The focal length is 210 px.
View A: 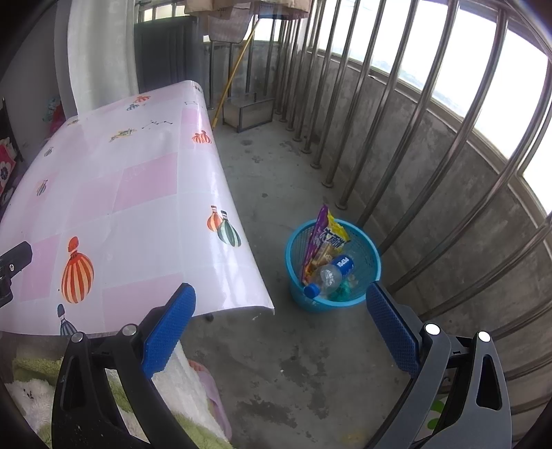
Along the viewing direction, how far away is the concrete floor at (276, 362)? ~0.472 m
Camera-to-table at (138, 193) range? ~0.166 m
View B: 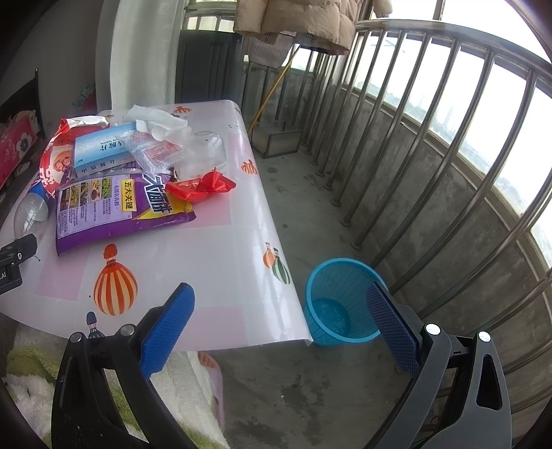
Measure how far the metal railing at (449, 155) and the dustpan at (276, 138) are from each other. ~1.079 m
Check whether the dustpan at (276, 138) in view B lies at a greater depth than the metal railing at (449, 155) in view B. Yes
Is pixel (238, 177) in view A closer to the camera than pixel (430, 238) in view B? No
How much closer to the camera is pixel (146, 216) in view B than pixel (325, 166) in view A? 0.860 m
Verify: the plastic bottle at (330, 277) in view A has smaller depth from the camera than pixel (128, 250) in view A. No
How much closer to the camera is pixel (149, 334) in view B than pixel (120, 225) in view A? 0.080 m
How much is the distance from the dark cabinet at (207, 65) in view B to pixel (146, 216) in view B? ~1.030 m
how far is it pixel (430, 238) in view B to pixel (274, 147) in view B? ~1.085 m
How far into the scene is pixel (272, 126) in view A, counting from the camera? ~1.320 m
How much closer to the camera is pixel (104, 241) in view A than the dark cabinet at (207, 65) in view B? 0.678 m
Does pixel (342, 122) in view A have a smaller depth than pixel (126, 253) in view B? No
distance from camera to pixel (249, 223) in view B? ~0.272 m
